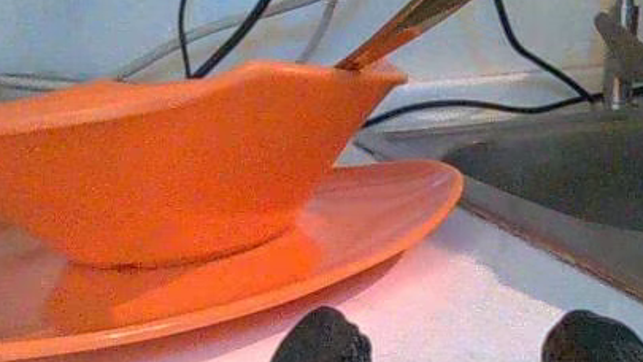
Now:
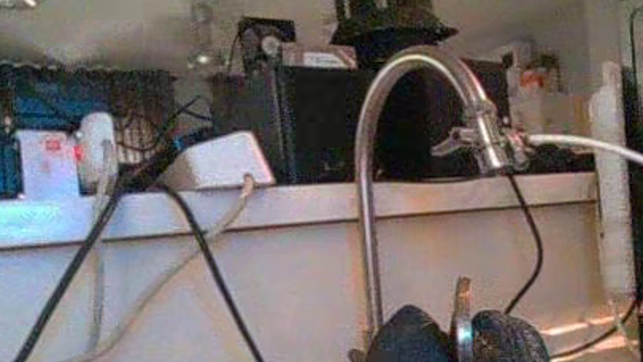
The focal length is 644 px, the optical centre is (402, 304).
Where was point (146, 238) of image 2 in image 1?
out of view
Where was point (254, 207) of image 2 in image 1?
out of view
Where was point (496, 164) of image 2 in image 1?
out of view
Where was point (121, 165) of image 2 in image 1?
out of view
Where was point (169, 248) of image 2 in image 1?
out of view
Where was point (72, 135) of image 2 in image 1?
out of view
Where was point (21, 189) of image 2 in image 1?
out of view
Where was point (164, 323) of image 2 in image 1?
out of view
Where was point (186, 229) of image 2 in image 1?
out of view
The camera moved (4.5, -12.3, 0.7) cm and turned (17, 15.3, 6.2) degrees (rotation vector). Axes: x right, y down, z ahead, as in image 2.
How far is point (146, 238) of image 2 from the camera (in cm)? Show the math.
Same point in image 1: out of view, so can't triangulate
Estimated depth ~ 56.9 cm
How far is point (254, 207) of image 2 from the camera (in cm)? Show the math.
Same point in image 1: out of view, so can't triangulate
Estimated depth ~ 60.1 cm
